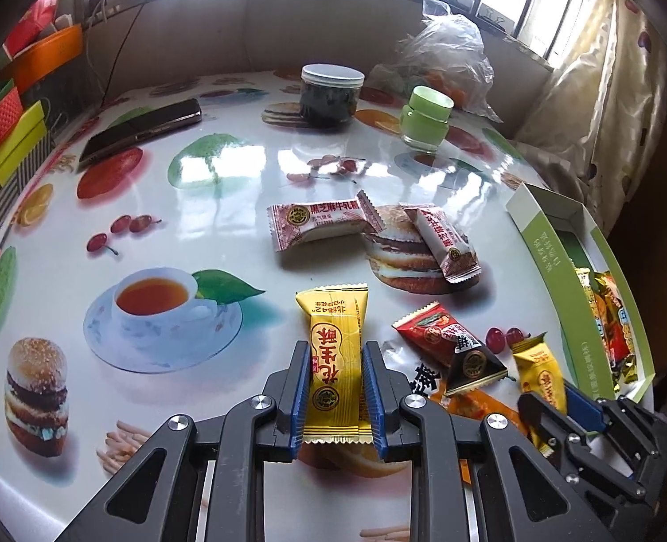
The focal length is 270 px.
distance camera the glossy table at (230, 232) ~17.1cm
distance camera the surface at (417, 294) ~16.6cm
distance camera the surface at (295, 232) ~16.2cm
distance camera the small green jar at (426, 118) ~24.9cm
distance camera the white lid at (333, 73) ~23.9cm
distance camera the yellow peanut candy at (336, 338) ~12.0cm
